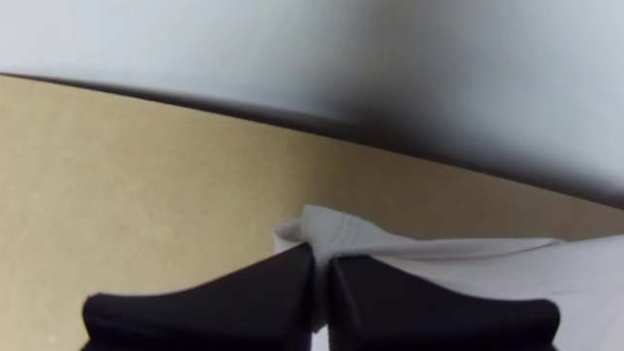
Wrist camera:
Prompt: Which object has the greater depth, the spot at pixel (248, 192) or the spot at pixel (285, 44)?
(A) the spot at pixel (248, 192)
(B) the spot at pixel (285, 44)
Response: (A)

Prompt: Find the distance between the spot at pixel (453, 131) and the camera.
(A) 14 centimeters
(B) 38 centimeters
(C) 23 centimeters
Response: (C)

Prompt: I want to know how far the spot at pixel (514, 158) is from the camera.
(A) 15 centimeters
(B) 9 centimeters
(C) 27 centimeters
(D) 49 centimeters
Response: (C)

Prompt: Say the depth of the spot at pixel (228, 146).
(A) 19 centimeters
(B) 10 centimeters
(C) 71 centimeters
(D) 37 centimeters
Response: (A)

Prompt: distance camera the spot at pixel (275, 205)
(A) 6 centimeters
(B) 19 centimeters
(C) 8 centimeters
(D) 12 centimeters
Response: (B)

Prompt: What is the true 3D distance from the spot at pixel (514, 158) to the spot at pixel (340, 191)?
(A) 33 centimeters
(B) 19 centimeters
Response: (B)

